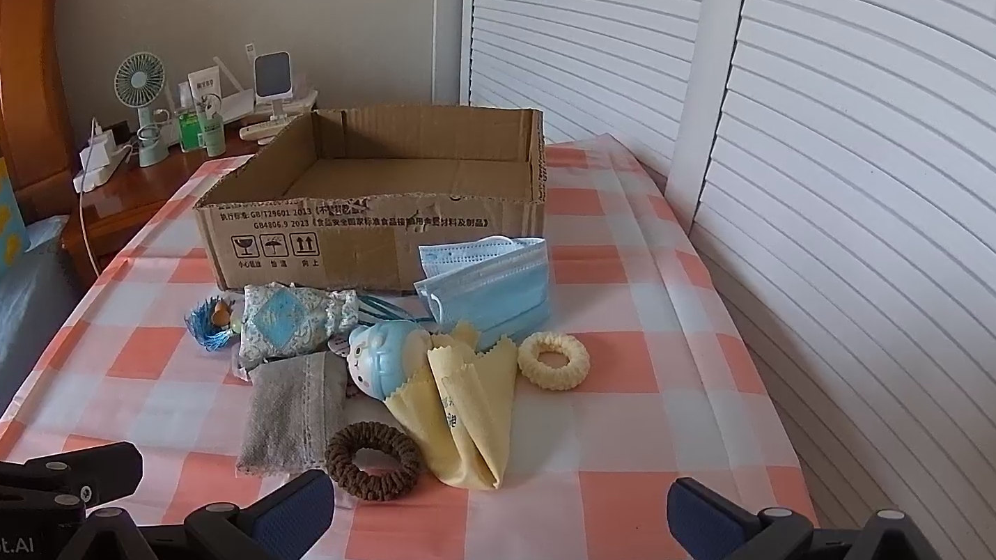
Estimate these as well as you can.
Compared with 30 mm, is the yellow cloth at 455,403 narrower? True or false? False
In the photo, is the blue face mask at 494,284 right or left of the grey cloth at 297,409? Right
For moving the yellow cloth at 455,403 to the cardboard box at 339,202, state the direction in the image: up or down. Up
Left or right: which way does the yellow cloth at 455,403 travel to reach the grey cloth at 297,409 in this shot? Left
Imagine someone sliding the blue face mask over to the cardboard box at 339,202. Right or left, in the image? Left
Is the blue face mask down or up from the grey cloth at 297,409 as it appears in the image? Up
